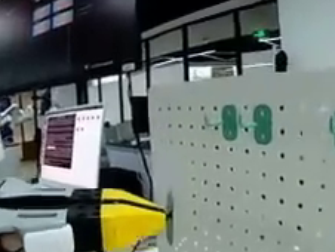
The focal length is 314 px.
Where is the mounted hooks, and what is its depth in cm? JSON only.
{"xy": [263, 123], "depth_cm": 34.2}
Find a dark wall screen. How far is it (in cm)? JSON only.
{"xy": [64, 9], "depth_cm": 66.8}
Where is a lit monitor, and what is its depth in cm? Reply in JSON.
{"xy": [71, 147], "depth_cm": 85.9}
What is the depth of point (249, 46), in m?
3.885
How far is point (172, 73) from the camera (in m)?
4.807
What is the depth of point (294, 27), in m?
2.604
